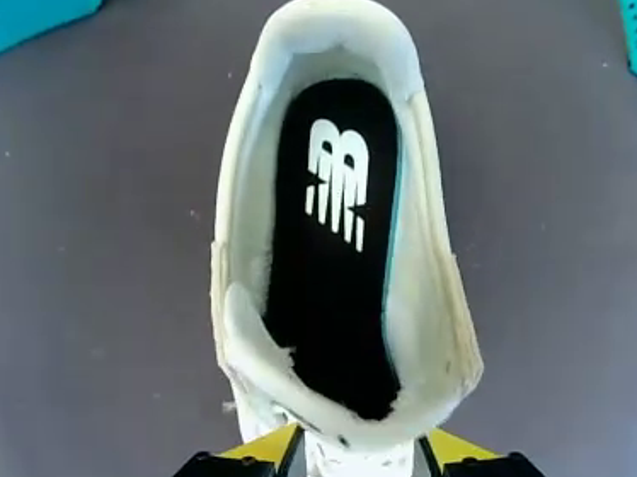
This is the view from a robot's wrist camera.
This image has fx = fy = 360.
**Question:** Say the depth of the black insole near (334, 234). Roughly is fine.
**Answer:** 17 centimeters.

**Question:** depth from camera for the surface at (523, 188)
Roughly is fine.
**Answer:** 20 centimeters.

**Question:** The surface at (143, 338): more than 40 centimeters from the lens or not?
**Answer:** No.

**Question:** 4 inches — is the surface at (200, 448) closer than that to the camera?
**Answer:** No.

